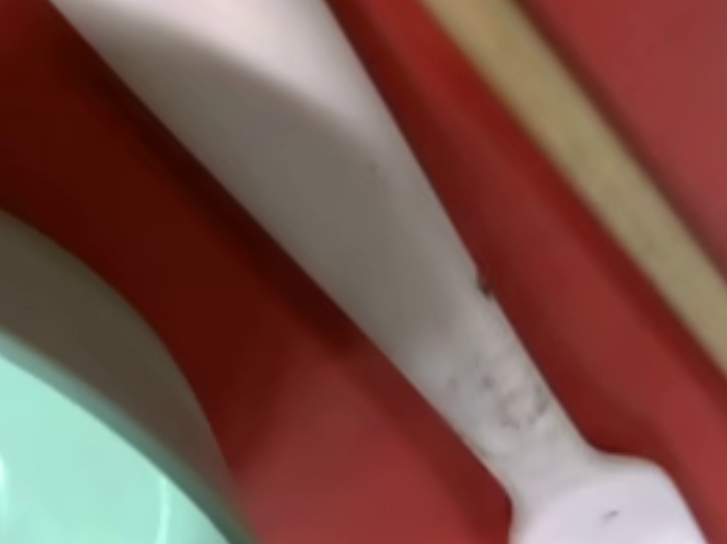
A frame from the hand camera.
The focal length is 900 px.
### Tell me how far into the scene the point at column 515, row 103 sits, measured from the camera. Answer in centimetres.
around 10.1 centimetres

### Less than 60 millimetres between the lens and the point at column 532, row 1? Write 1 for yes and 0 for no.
0

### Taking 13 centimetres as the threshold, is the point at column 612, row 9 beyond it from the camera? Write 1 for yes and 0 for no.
0

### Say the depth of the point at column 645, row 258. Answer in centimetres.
around 11.5 centimetres

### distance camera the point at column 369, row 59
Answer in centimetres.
around 9.8 centimetres

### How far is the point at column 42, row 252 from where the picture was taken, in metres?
around 0.094 metres

